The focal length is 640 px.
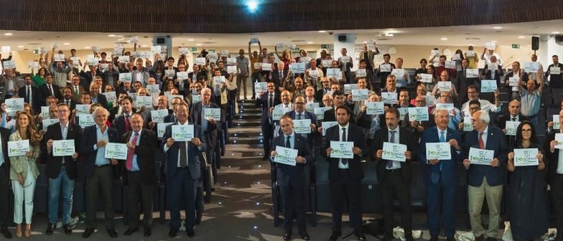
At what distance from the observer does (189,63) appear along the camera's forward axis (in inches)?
1096

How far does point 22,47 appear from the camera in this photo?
2646 cm

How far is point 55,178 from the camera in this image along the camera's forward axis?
8.10m

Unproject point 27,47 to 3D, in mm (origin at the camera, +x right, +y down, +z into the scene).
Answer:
(-10808, -3101, 26551)

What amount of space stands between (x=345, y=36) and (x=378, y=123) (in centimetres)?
1283

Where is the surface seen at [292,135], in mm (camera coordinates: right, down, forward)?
(135, 191, 7938)

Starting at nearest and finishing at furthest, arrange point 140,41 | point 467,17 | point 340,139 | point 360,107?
point 340,139, point 360,107, point 467,17, point 140,41

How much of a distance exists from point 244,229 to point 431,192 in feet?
7.99

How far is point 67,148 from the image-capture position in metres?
7.99

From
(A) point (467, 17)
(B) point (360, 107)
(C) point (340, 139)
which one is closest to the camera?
(C) point (340, 139)

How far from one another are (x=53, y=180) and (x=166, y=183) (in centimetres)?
145

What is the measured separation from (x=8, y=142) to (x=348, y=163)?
13.7 feet

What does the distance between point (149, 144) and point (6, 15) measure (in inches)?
508

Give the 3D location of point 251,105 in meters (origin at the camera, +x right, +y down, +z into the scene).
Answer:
(-0.86, -0.42, 18.15)

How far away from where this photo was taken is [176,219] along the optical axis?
8.01 metres

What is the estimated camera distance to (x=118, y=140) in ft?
27.1

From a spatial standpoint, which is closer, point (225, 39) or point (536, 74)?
point (536, 74)

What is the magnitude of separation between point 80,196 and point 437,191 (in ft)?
15.7

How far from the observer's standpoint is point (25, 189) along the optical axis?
7.90 m

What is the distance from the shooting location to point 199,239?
26.0 feet

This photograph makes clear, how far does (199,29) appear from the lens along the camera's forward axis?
68.8 feet

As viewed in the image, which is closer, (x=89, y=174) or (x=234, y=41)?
(x=89, y=174)

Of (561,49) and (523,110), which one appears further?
(561,49)
